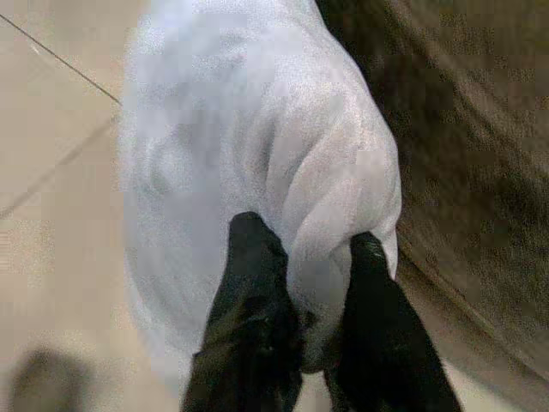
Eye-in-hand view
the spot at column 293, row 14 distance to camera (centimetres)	10.7
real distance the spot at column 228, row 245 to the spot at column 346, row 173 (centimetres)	3.0
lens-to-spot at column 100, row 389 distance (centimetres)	39.3
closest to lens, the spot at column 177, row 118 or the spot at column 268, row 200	spot at column 268, row 200
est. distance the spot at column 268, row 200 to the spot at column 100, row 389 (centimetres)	43.1
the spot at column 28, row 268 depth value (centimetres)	45.2
